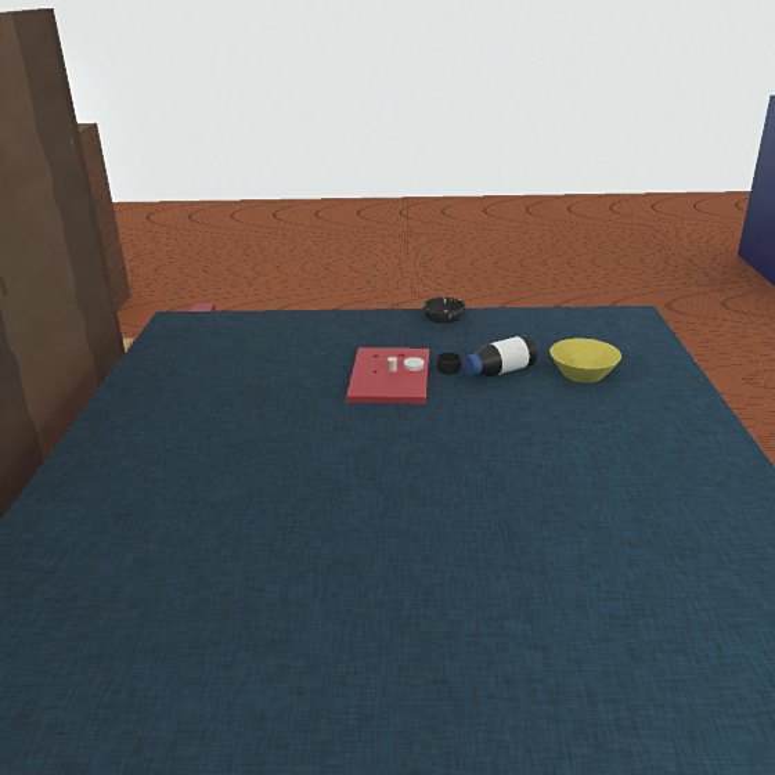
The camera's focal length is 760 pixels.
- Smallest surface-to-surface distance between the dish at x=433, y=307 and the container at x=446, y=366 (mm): 146 mm
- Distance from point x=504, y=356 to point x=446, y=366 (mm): 87 mm
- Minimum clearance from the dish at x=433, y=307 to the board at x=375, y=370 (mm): 114 mm
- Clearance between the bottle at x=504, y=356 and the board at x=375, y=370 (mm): 54 mm
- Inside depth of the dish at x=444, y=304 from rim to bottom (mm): 20 mm
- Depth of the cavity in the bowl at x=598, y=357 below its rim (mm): 26 mm
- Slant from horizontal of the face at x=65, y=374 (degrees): 90°
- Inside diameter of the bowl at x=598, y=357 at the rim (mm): 98 mm
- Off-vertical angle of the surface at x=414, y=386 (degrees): 90°
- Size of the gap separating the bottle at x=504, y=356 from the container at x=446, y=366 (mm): 11 mm
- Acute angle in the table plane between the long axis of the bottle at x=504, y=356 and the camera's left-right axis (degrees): 27°
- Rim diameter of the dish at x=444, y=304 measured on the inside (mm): 66 mm
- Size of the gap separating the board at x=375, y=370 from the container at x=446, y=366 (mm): 13 mm
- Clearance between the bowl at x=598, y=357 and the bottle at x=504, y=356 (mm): 19 mm
